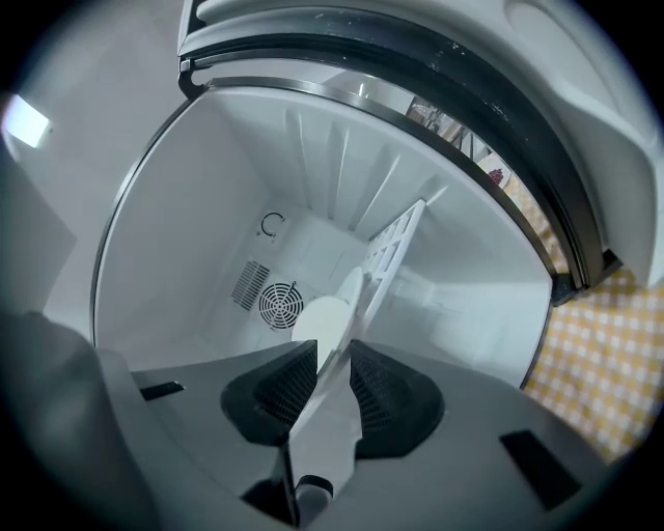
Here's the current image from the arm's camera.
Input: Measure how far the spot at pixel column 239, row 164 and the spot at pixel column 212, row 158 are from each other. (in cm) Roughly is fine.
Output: about 4 cm
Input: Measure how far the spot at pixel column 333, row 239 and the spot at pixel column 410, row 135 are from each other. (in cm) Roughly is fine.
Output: about 21 cm
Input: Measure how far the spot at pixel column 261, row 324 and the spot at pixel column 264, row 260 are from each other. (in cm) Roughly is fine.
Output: about 12 cm
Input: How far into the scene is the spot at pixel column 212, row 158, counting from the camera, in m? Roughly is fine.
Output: about 0.14 m
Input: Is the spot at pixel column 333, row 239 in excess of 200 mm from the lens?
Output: yes
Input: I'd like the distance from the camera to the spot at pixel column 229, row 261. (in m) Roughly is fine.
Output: about 0.27 m
